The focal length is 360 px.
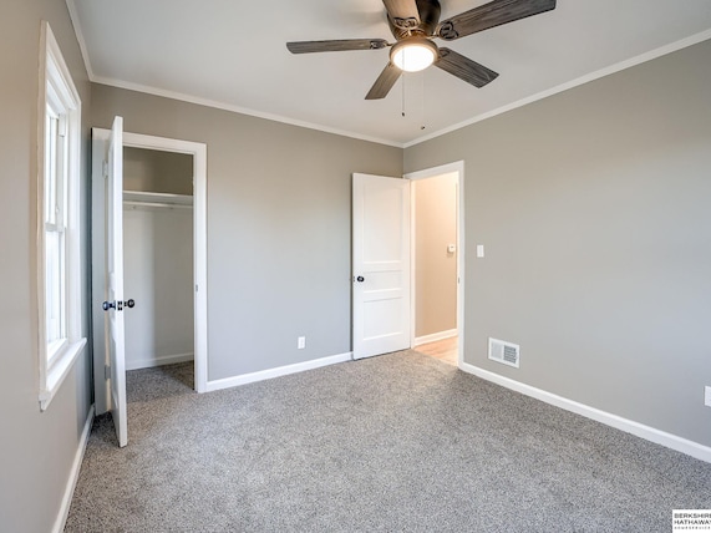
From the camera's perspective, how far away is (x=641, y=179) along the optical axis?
2342mm

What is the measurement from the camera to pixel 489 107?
10.5 feet

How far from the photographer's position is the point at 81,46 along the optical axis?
7.44 feet

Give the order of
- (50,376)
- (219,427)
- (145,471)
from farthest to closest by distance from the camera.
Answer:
(219,427), (145,471), (50,376)

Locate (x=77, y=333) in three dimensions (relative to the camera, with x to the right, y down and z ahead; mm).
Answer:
(-1649, 395, 2209)

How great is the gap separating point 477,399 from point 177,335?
124 inches

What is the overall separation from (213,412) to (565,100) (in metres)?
3.57

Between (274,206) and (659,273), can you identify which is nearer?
(659,273)

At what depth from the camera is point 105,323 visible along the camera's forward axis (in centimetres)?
278

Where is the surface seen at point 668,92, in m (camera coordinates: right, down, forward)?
(1.94, -1.08, 2.22)

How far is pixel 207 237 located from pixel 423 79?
84.6 inches

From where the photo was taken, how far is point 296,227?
361 cm

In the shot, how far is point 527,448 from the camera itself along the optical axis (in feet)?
7.37

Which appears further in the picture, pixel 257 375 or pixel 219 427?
pixel 257 375

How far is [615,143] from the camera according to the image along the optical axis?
8.06ft

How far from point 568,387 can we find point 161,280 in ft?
13.0

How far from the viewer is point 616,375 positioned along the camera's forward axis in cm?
250

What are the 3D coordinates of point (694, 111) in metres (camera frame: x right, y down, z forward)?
(2.01, -0.92, 2.12)

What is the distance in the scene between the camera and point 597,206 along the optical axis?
2578mm

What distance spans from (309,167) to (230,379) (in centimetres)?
214

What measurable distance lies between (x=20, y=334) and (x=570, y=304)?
316cm

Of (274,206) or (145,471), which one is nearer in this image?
(145,471)

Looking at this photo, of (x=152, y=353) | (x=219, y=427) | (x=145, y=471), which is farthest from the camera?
(x=152, y=353)
